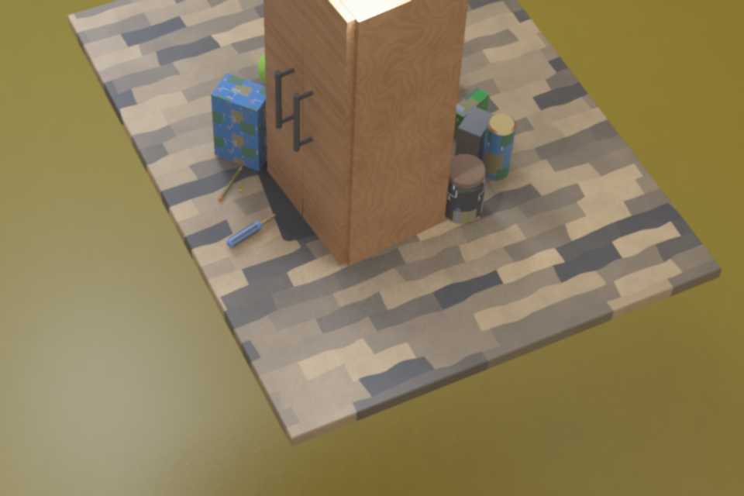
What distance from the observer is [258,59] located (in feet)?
10.75

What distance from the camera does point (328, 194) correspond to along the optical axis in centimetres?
286.8

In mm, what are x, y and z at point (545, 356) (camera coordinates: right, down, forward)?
(409, 255, 3933)

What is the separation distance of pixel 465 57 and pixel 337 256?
57.7 cm

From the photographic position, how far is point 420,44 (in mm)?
2618

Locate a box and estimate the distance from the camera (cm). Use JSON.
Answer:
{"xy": [473, 133], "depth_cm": 305.7}

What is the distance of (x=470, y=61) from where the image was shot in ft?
10.81

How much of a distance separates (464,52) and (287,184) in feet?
1.69

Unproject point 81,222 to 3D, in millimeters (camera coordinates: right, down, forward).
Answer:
(-720, -62, 4132)

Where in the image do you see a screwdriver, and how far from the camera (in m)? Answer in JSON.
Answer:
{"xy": [247, 232], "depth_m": 2.987}

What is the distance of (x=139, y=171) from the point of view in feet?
13.91

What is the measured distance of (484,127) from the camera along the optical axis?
10.062 feet

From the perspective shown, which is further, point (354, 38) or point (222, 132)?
point (222, 132)

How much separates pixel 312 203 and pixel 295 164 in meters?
0.07

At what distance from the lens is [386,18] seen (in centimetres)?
252.5

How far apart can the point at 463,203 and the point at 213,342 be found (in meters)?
1.12

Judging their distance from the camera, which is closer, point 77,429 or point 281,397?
point 281,397

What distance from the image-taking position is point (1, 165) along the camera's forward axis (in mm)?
4237

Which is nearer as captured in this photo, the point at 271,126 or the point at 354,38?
the point at 354,38
